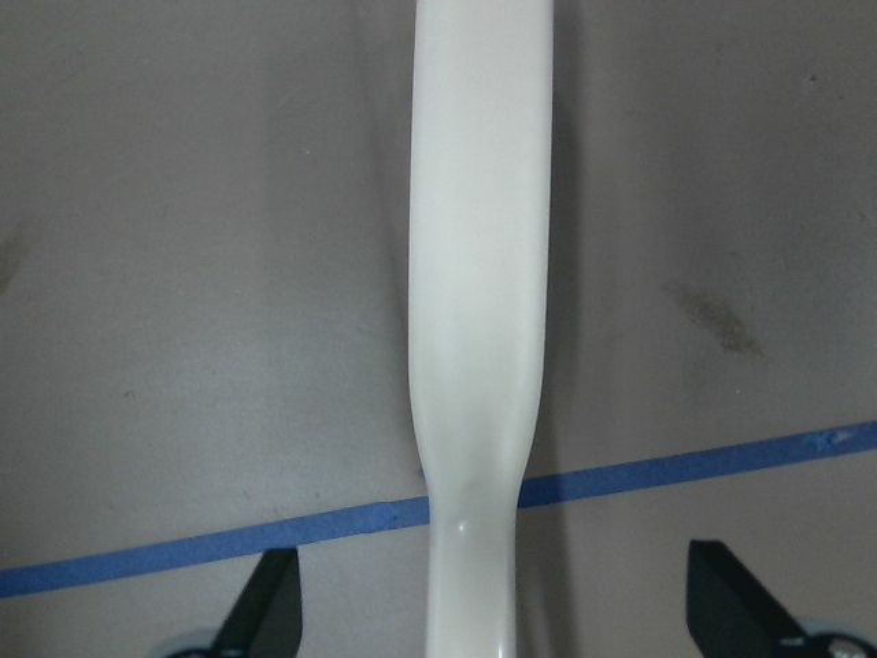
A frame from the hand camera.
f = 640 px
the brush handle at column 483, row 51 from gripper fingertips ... 5 inches
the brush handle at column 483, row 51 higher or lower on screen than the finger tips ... higher
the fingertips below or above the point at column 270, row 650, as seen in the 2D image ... above
